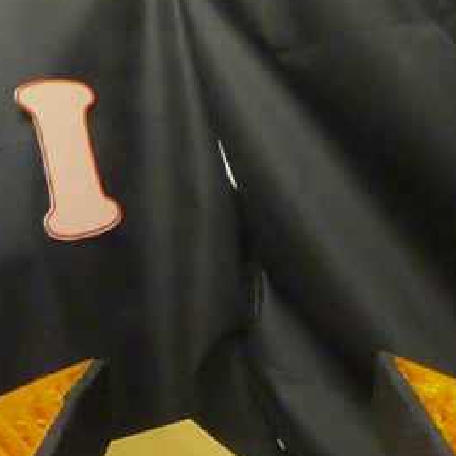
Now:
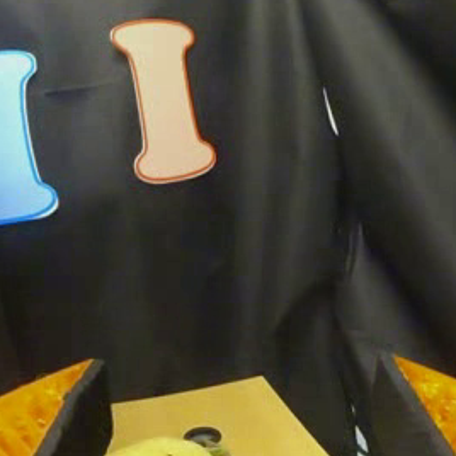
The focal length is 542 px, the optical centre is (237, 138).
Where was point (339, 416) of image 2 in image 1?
[270, 452]
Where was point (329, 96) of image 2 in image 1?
[225, 150]
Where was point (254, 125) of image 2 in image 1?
[156, 180]
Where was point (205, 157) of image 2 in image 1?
[110, 213]
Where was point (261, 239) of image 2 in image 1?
[170, 289]
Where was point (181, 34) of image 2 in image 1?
[81, 93]
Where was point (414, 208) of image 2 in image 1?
[317, 249]
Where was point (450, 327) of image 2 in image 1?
[366, 358]
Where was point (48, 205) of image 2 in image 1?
out of view
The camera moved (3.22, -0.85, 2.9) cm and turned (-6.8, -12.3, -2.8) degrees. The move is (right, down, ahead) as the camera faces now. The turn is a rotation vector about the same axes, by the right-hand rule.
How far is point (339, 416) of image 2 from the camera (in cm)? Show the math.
Same point in image 1: (270, 452)
Lens distortion: too large to triangulate
Estimated depth: about 99.8 cm
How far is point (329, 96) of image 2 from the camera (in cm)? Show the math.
Same point in image 1: (225, 150)
Lens distortion: too large to triangulate
Estimated depth: about 100.6 cm
